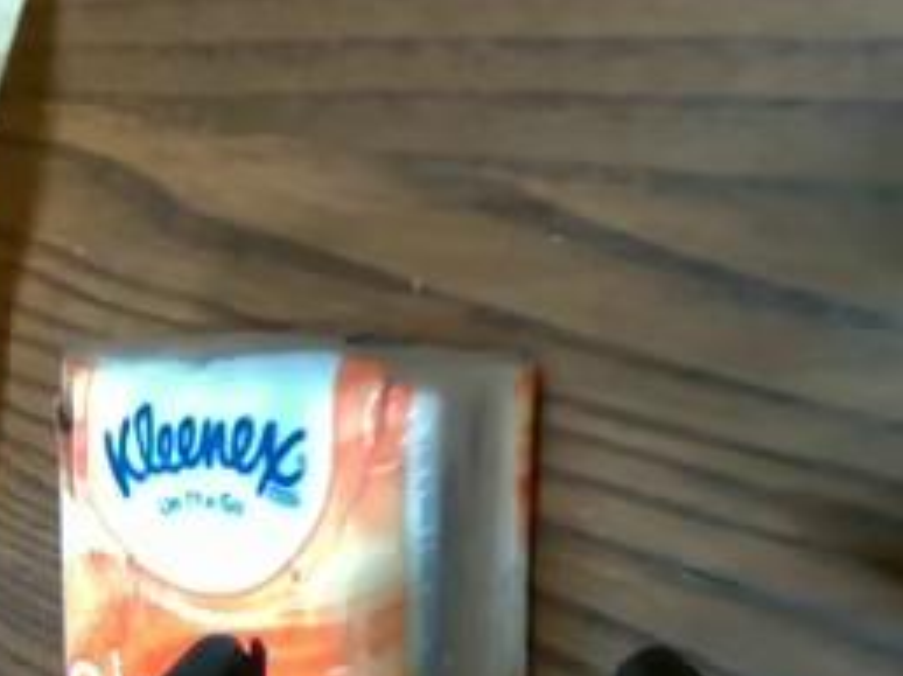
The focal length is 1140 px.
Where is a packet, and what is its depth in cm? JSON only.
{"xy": [292, 467], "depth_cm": 11.3}
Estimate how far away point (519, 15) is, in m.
0.13
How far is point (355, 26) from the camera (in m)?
0.14
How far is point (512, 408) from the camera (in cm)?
12.4
